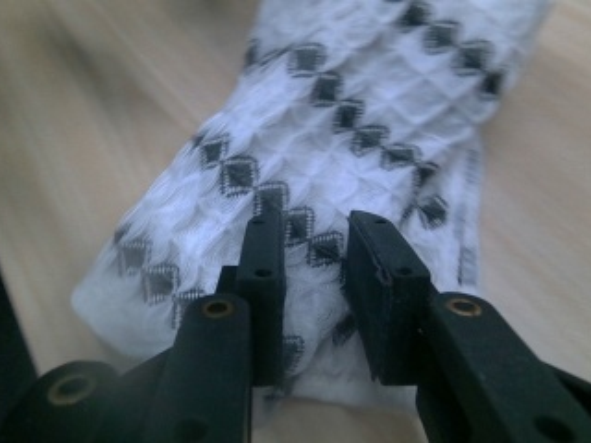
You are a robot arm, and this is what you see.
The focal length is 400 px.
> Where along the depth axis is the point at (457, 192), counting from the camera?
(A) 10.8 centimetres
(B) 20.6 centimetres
(A)
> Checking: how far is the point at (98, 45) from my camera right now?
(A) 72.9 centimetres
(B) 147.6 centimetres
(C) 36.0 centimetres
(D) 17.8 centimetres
(D)
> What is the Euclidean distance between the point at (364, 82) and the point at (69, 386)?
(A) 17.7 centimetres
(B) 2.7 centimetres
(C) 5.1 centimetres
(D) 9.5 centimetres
(D)
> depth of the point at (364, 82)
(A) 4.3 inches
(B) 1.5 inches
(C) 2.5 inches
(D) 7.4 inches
(A)
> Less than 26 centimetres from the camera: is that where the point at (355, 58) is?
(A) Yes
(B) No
(A)
